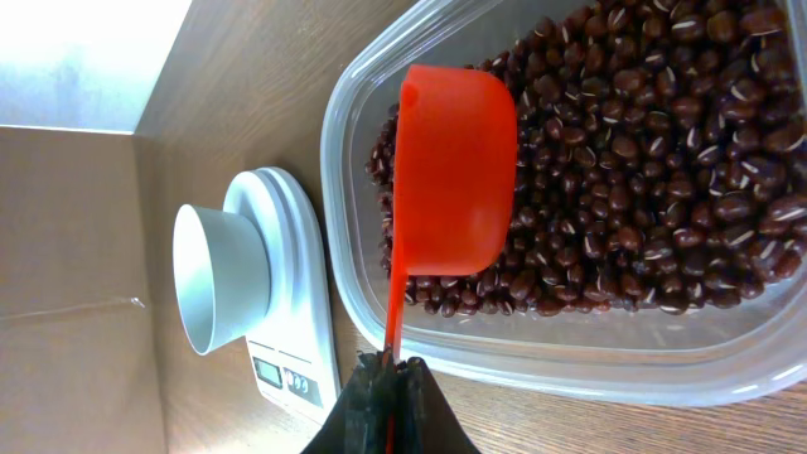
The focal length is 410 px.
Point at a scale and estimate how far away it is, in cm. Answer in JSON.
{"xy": [290, 342], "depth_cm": 33.7}
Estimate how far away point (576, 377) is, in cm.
9.8
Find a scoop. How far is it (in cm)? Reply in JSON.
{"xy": [455, 140], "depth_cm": 9.5}
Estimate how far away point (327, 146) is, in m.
0.17
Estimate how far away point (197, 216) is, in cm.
29.7
